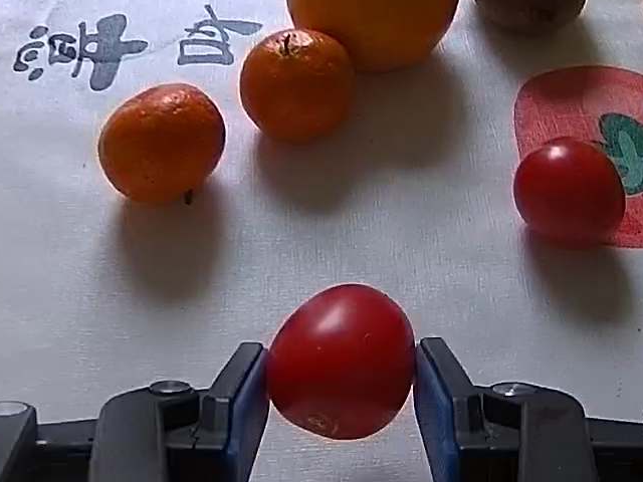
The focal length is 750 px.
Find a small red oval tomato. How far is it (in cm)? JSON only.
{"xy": [340, 358], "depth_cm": 13.4}
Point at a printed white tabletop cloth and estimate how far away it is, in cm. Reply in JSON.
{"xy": [35, 277], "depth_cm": 20.6}
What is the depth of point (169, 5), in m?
0.295
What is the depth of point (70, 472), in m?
0.097
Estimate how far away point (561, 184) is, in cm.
20.1
